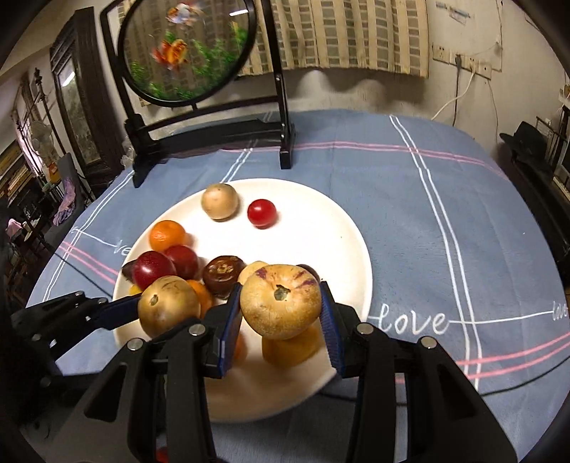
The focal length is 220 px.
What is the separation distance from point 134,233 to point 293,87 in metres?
0.90

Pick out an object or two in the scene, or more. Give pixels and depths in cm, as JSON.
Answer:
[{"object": "blue cloth", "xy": [445, 214], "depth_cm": 21.0}]

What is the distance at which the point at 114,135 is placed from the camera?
41.37 inches

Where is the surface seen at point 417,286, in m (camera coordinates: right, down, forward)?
(0.123, 0.049, 0.168)

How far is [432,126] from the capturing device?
0.37 metres

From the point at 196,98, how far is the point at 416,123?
18.27 inches

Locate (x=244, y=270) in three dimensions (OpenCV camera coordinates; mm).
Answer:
(-31, 30, 173)

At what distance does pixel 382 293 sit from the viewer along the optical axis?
0.17m

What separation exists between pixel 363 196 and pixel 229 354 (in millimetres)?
237

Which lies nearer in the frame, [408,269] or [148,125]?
[408,269]

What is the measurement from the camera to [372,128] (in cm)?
37.6

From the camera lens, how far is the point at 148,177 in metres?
0.41

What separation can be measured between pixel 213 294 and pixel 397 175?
0.28 metres

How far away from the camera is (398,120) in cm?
39.1

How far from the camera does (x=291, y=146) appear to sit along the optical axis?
0.36 metres

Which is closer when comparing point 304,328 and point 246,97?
point 304,328

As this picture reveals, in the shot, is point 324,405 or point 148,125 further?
point 148,125

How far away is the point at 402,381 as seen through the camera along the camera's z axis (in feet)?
0.34
